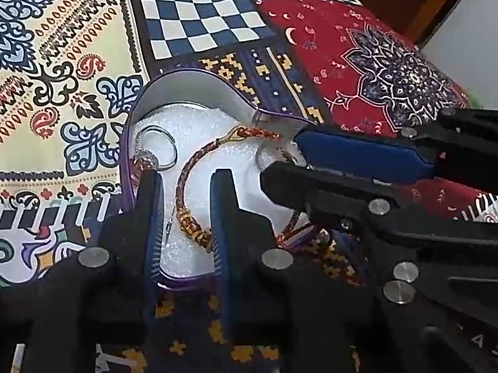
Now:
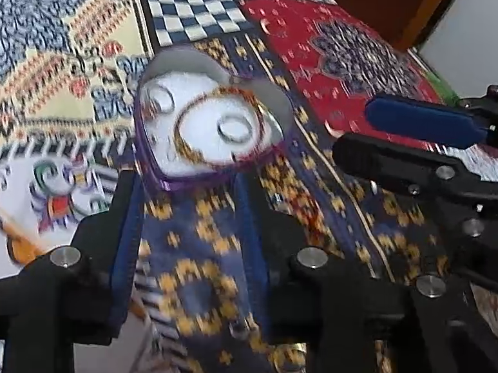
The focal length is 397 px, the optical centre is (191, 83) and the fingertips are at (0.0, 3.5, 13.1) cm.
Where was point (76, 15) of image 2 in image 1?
[44, 17]
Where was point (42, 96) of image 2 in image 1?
out of view
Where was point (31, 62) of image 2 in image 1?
out of view
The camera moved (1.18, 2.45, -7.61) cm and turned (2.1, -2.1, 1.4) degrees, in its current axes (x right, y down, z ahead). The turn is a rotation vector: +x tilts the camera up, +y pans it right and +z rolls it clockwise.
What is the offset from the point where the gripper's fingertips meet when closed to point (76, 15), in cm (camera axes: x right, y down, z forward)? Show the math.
Same point in image 1: (44, 17)
Lens distortion: small
With the camera's turn undone = (44, 17) rotated by (-2.1, 2.1, -1.4) degrees = (60, 36)
Disparity in y = 36 - 15 = 21 px
Pixels from centre = 36 - 83 = -47 px
Depth = (focal length · move down - pixels from centre · move ahead) / disparity = (397 · 2.45 - (-47) · (-7.61)) / 21 = (972.65 - 357.67) / 21 = 614.98 / 21 = 29.3 cm
Right of the camera ≈ -8.8 cm
Down from the camera ≈ -5.2 cm
From the fingertips = (right, down, depth) - fingertips = (-8.8, -5.2, 29.3) - (0.0, 3.5, 13.1) = (-8.8, -8.7, 16.2) cm
Would the fingertips close on that exact spot? no
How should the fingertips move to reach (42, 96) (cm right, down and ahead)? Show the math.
Same point in image 1: out of view, so can't triangulate
Estimated depth ≈ 23.9 cm
Right of the camera ≈ -9.5 cm
Down from the camera ≈ 0.8 cm
From the fingertips = (right, down, depth) - fingertips = (-9.5, 0.8, 23.9) - (0.0, 3.5, 13.1) = (-9.5, -2.7, 10.8) cm
Would the fingertips close on that exact spot? no
